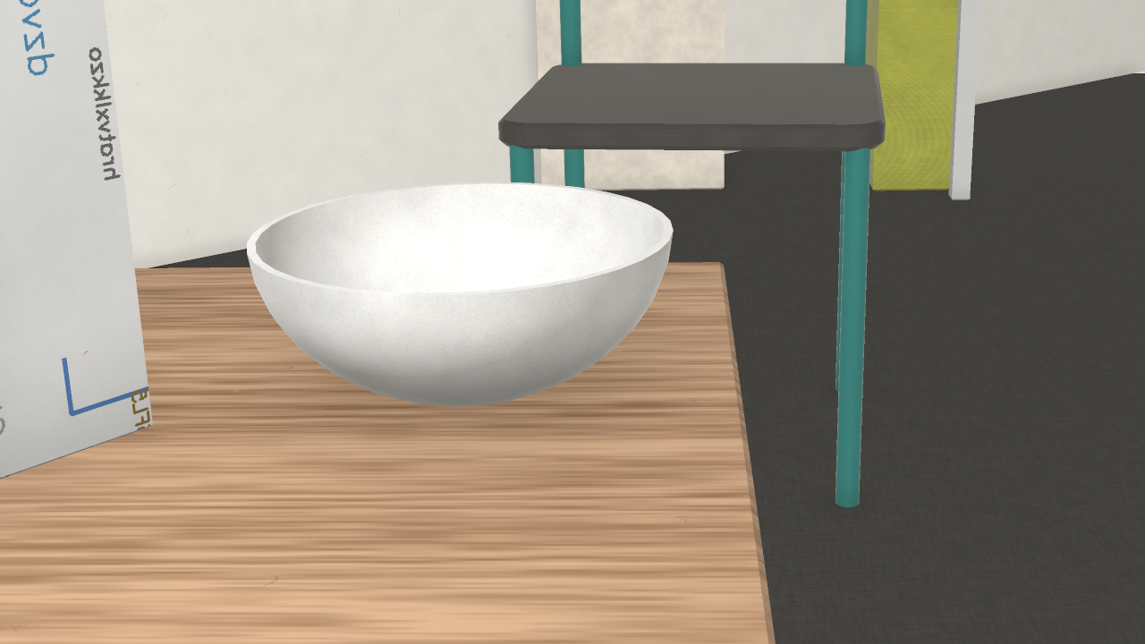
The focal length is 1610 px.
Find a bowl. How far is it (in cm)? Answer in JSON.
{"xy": [456, 257], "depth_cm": 62.8}
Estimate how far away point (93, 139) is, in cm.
49.9
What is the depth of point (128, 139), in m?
2.88
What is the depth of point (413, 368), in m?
0.51
